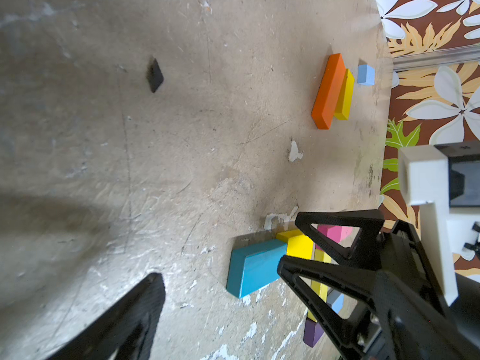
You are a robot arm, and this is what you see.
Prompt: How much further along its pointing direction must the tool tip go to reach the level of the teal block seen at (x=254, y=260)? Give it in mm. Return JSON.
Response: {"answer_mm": 56}

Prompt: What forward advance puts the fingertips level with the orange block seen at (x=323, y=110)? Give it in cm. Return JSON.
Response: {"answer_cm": 18.5}

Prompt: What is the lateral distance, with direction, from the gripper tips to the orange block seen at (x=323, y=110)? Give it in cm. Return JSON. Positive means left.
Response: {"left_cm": -5.8}

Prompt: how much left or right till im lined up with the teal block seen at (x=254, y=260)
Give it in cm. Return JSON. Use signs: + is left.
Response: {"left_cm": 1.4}

